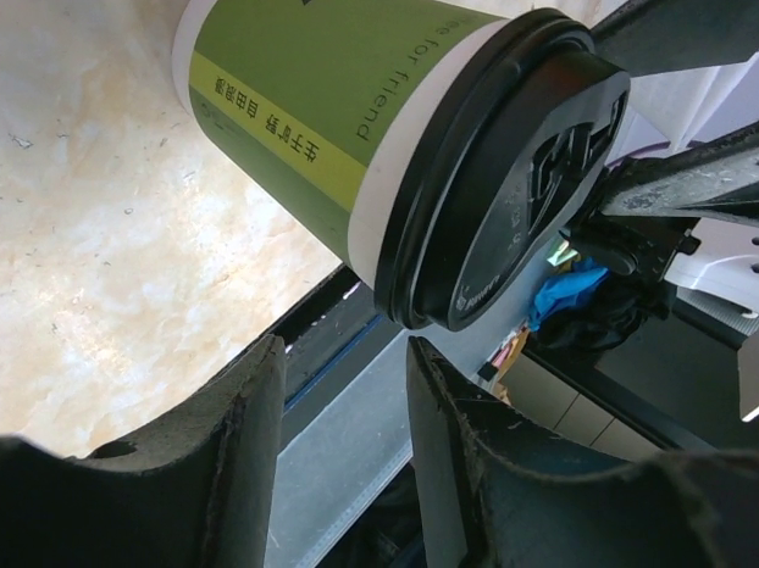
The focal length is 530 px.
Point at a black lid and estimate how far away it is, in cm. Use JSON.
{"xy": [520, 132], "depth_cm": 10.8}
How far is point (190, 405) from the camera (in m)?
0.093
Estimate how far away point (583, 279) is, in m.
0.832
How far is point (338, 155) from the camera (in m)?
0.125
